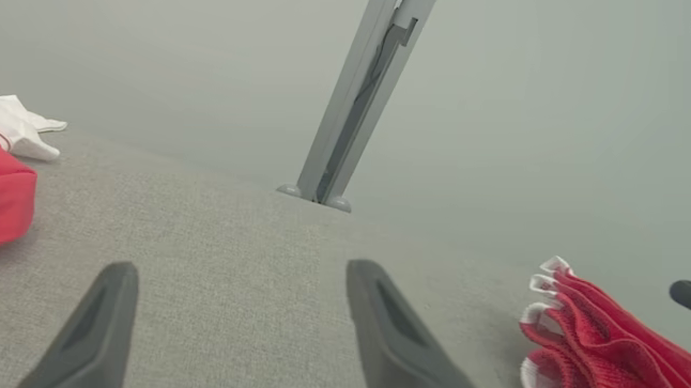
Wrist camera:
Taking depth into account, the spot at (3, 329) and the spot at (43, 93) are 53 cm apart.
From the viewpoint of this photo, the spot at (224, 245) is 33 cm away.
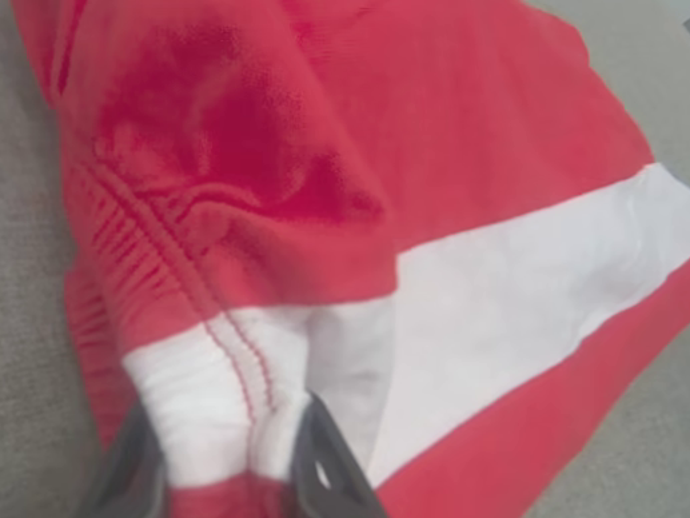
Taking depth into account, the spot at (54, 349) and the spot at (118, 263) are 3 cm apart.
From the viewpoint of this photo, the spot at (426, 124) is 14 cm away.
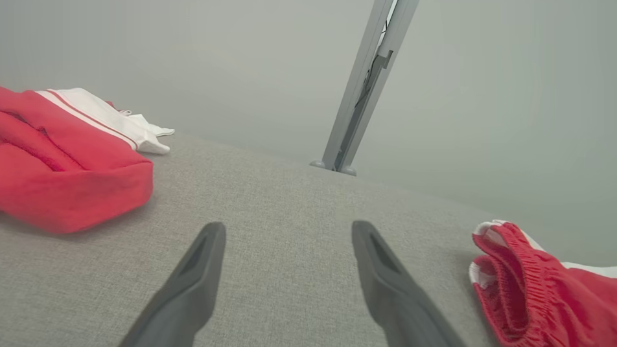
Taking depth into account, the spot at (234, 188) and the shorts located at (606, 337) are 32 cm apart.
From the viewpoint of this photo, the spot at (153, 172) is 32 cm away.
